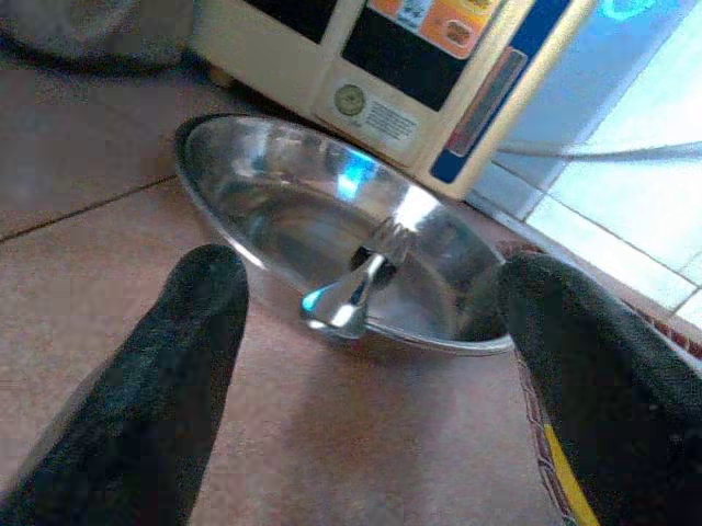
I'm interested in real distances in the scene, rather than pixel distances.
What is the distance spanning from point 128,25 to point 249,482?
23.1cm

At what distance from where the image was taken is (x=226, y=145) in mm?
192

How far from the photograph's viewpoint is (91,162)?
175 millimetres

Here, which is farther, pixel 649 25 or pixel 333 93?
pixel 649 25

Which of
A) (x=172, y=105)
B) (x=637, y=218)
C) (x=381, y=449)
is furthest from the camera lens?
(x=637, y=218)

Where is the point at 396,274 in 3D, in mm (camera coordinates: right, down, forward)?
(22, 5, 223)

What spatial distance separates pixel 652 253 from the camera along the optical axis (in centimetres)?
44.5

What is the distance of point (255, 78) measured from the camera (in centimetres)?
28.6

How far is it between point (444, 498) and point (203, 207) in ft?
0.38

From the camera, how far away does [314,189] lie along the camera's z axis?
22.8 cm

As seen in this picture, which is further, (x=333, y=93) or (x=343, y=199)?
(x=333, y=93)

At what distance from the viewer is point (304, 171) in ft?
0.74

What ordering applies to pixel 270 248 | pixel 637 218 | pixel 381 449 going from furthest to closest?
pixel 637 218 > pixel 270 248 > pixel 381 449

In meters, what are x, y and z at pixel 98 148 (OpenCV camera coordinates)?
(-0.109, -0.049, 0.185)

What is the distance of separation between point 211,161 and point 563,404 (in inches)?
6.14

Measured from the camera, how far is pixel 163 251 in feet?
0.51

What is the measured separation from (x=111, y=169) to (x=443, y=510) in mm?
176

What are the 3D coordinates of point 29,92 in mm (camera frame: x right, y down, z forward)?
(-143, -76, 191)

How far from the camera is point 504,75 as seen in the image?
0.26 m

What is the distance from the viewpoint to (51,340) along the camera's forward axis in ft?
0.36

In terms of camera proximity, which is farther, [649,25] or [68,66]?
[649,25]

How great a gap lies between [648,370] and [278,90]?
0.898 feet

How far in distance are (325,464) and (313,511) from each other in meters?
0.01
